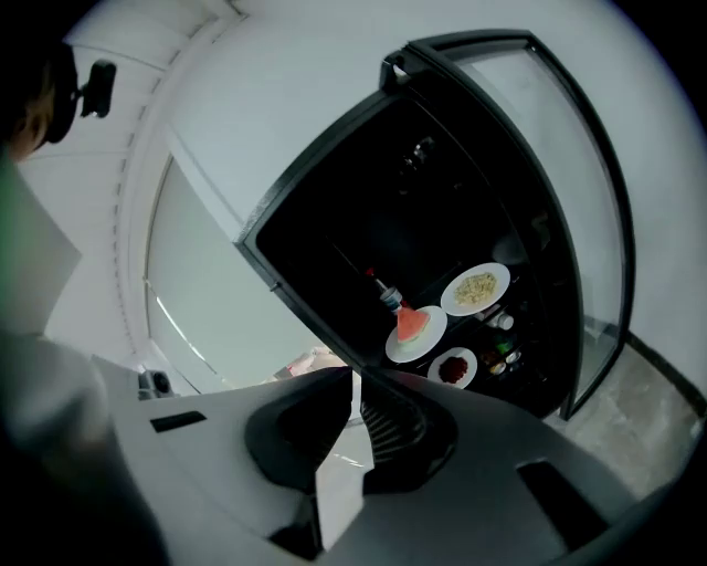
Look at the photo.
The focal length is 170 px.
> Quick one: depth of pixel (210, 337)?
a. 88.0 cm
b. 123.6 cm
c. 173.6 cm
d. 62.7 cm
b
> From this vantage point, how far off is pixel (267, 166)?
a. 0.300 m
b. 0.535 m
b
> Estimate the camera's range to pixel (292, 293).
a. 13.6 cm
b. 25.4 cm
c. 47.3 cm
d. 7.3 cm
b
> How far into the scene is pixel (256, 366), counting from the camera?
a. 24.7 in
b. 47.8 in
b
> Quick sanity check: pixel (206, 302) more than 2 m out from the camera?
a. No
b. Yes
a
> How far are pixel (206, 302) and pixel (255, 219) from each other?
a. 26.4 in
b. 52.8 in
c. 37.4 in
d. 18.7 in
b
